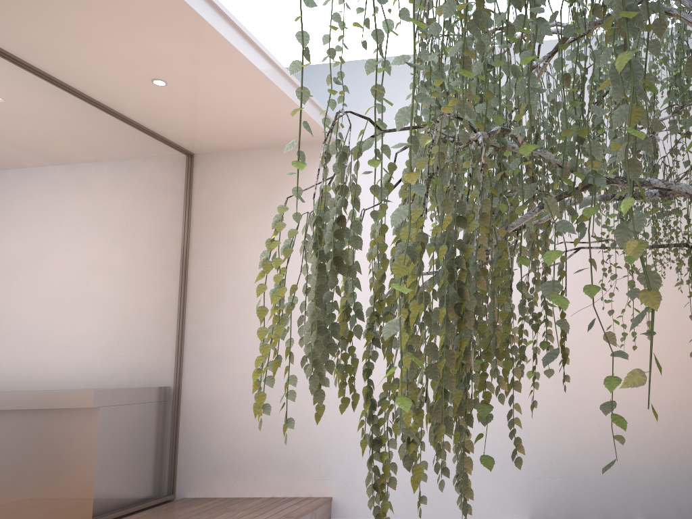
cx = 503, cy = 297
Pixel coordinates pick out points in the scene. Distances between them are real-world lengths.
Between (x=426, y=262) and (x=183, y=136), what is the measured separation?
74.9 inches

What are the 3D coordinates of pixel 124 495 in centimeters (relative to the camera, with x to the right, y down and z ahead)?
(-232, 121, 348)

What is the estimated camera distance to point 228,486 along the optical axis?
3.87 meters

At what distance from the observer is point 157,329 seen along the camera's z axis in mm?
3805

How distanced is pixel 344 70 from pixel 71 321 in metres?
2.36

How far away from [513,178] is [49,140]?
2.79 metres

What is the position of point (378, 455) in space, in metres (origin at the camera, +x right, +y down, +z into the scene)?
(-0.23, 0.29, 1.04)

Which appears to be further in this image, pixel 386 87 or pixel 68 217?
pixel 386 87

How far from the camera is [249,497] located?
3833 millimetres

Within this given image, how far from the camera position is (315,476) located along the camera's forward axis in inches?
150

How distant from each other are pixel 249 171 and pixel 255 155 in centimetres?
13

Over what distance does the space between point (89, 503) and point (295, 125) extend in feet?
8.39

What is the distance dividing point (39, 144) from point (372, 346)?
122 inches

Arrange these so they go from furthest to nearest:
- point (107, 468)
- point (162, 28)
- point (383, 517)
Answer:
point (107, 468), point (162, 28), point (383, 517)

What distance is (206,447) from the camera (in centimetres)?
392

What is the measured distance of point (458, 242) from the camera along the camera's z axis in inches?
30.8

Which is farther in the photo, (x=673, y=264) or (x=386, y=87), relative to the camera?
(x=386, y=87)

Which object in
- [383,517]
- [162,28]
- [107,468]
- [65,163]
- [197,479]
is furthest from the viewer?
[197,479]

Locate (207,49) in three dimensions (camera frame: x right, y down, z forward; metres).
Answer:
(-1.53, -1.25, 2.87)

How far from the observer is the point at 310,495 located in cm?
379

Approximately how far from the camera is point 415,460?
0.82 metres

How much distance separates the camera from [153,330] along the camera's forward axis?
12.4ft

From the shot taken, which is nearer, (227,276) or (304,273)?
(304,273)
